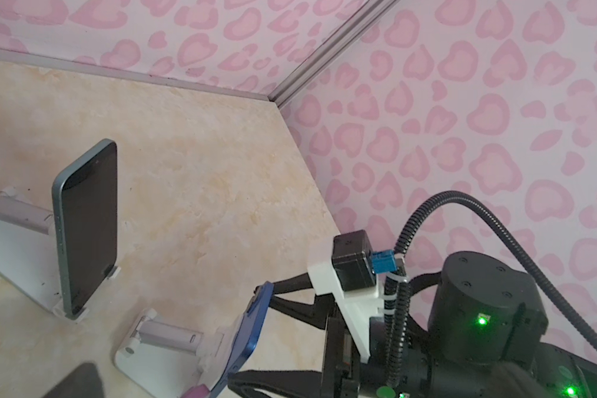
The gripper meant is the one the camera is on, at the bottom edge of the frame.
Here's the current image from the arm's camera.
### What's the forward offset of the phone near [255, 327] from the fingertips along the tool axis?
I'd say 16.5 centimeters.

### Give me the side offset to the phone near [255, 327], measured from the fingertips.
Roughly 3.2 centimeters to the left.

